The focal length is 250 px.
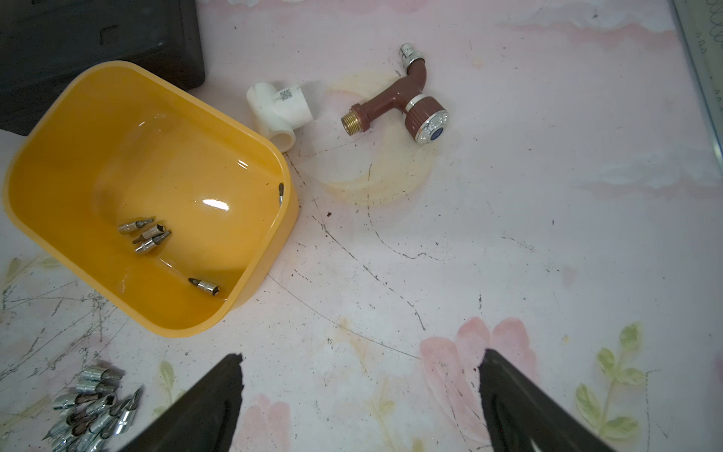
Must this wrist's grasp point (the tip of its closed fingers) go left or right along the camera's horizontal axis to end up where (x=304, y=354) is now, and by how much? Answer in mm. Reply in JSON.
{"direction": "left", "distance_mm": 52}

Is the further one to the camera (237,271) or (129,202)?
(129,202)

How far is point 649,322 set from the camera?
22.8 centimetres

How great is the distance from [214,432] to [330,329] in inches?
6.66

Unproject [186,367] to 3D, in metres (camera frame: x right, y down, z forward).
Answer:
(-0.167, 0.134, 0.246)

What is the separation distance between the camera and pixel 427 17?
0.30 meters

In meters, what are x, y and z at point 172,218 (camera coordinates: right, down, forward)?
(-0.200, -0.002, 0.272)

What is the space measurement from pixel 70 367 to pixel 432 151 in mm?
422

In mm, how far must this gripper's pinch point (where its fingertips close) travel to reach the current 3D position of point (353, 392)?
169

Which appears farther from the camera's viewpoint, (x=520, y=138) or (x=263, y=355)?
(x=520, y=138)

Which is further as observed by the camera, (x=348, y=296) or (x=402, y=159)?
(x=402, y=159)

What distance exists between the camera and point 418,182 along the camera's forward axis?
0.27 meters

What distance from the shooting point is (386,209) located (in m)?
0.26

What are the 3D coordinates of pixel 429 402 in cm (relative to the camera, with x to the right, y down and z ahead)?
(6.5, 15.2, 22.8)

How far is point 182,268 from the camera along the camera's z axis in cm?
26.2

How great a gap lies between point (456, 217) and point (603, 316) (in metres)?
0.15

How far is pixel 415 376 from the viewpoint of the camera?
232mm

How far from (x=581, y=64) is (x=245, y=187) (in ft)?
1.28

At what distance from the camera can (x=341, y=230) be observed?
262 mm

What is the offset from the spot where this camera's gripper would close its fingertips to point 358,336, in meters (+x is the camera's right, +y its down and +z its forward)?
(0.000, 0.052, 0.147)

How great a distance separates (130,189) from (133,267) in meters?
0.09

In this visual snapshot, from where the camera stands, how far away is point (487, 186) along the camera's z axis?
0.26 metres

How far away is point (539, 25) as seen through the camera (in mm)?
292

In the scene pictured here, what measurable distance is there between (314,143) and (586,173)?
28.4cm

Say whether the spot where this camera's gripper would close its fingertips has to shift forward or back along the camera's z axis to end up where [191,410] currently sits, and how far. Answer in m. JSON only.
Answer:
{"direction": "back", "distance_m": 0.027}
